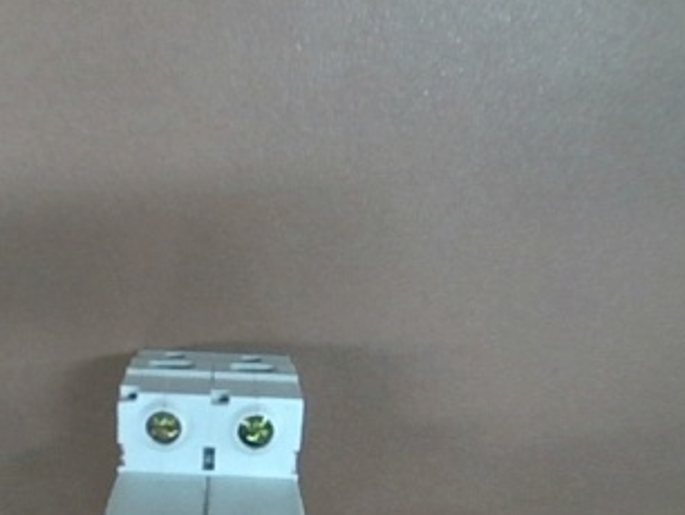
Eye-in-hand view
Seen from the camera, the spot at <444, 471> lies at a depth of 22 centimetres.
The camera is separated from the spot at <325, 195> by 20 centimetres.
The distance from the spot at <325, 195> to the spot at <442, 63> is 4 centimetres.
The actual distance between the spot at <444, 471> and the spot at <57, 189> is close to 12 centimetres.
